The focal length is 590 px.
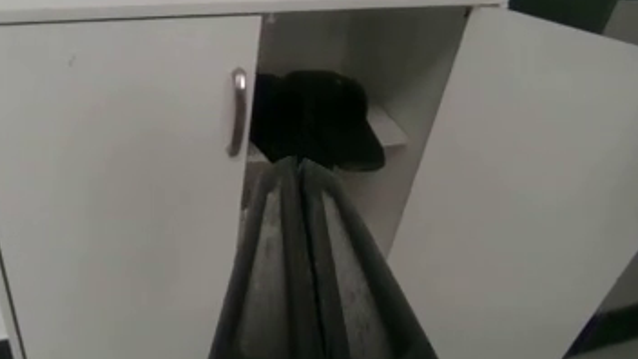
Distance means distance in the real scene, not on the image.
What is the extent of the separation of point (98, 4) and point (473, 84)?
0.294 metres

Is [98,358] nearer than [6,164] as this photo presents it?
No

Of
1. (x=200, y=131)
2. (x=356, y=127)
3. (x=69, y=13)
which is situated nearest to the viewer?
(x=69, y=13)

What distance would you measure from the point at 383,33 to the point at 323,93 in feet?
0.291

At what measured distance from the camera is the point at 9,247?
38.9cm

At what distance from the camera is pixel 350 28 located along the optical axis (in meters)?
0.662

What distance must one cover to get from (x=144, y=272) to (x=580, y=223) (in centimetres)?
35.6

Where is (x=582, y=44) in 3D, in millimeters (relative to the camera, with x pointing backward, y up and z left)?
(-438, 93, -180)

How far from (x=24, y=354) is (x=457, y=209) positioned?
1.288 feet

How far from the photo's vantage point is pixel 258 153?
511mm

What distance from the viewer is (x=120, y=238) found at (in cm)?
42.9

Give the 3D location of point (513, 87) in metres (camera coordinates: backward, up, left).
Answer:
(-0.477, 0.069, -0.146)

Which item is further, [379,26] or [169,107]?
[379,26]

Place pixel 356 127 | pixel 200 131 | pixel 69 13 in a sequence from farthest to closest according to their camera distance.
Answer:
pixel 356 127 → pixel 200 131 → pixel 69 13

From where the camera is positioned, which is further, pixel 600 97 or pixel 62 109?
pixel 600 97

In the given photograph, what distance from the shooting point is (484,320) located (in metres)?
0.608

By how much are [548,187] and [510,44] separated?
0.124m

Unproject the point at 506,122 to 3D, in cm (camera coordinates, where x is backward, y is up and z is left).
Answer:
(-49.3, 4.5, -14.6)

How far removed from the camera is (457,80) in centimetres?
49.3

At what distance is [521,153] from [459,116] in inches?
2.21

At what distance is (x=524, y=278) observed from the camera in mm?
562

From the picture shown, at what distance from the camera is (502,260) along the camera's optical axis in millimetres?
561

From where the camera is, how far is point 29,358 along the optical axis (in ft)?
1.506
